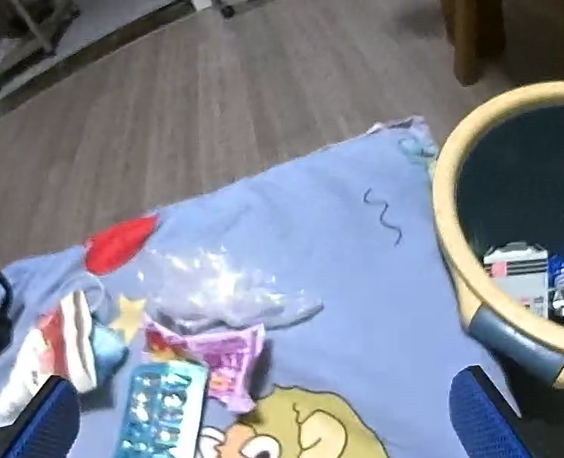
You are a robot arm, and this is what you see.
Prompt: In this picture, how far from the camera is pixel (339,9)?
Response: I'd estimate 44.5 inches.

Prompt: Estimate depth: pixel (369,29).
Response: Depth: 40.0 inches.

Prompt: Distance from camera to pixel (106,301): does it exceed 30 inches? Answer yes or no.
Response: no

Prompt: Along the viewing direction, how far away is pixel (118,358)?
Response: It's about 13.7 inches away.

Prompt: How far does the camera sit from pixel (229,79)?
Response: The camera is 42.1 inches from pixel (229,79).

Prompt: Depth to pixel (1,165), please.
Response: The depth is 50.2 inches.

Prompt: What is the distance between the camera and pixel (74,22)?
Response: Roughly 83.4 inches from the viewpoint.

